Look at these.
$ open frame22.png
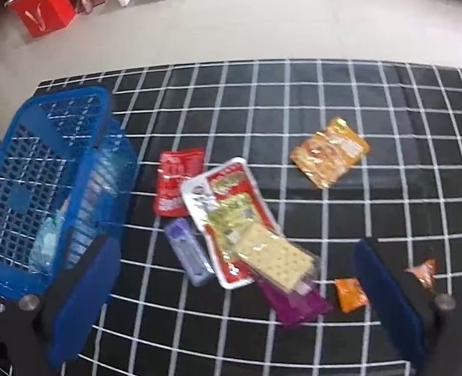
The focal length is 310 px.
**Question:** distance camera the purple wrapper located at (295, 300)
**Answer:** 11.6 in

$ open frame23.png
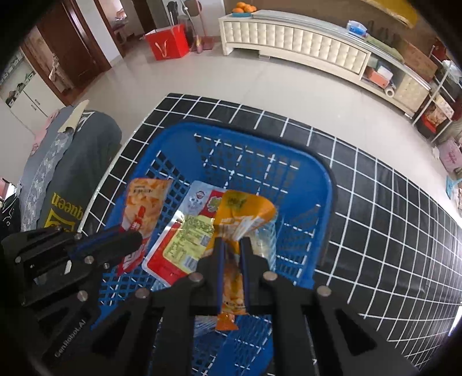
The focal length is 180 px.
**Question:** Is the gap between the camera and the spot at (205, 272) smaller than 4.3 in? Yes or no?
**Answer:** yes

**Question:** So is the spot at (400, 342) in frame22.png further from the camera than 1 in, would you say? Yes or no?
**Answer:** yes

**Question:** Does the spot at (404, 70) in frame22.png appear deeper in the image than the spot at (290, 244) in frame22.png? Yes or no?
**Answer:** yes

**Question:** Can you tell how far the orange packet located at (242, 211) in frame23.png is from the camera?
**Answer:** 5.1 in

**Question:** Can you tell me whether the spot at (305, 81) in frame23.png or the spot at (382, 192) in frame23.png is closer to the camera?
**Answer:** the spot at (382, 192) in frame23.png

